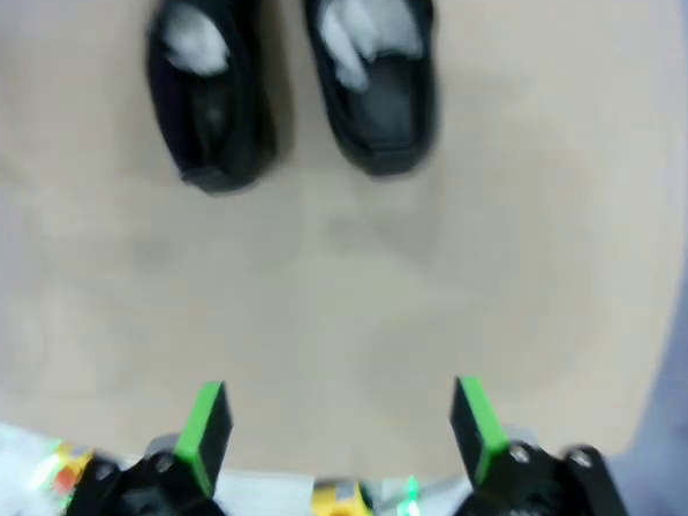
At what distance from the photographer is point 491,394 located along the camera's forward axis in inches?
14.72

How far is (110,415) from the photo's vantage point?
16.33 inches

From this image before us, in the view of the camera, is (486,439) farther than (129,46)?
No

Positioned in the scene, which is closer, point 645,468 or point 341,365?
point 341,365

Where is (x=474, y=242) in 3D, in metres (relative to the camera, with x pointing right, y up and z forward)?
(0.106, 0.013, 0.332)

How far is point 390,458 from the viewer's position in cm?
40.4

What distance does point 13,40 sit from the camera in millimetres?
291

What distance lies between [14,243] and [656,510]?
2.878 m

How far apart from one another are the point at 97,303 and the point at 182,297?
0.102m

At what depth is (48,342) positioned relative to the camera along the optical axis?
392 millimetres

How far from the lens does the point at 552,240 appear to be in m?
0.327

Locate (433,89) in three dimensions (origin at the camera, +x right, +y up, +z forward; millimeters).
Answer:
(53, 99, 229)

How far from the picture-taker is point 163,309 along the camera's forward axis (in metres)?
0.367

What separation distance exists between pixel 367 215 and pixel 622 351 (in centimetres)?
29.6

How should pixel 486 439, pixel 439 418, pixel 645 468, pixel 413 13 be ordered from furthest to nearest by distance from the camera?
pixel 645 468 > pixel 439 418 > pixel 413 13 > pixel 486 439

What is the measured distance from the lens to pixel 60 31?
0.290 m

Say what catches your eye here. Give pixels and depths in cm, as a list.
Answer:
- white paper (364, 31): 21.6 cm

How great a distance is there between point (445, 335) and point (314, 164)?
7.26 inches
